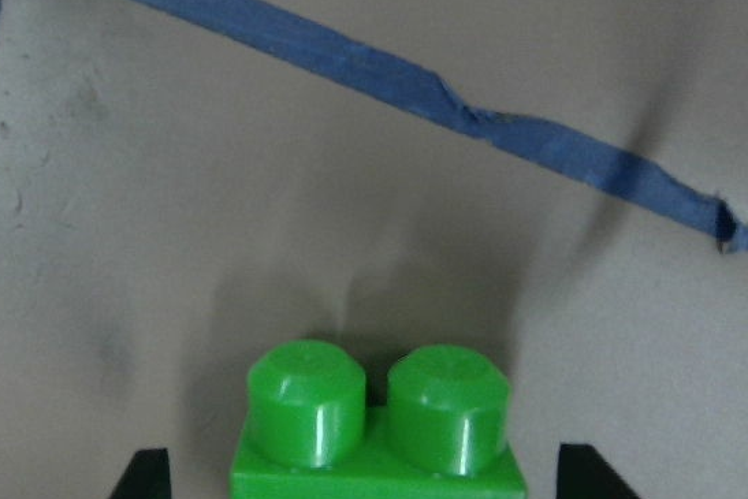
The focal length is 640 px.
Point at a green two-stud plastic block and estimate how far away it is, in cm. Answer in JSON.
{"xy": [339, 479], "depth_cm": 13.4}
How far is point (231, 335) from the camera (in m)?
0.159
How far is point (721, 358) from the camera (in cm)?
15.2
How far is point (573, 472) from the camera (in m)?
0.136
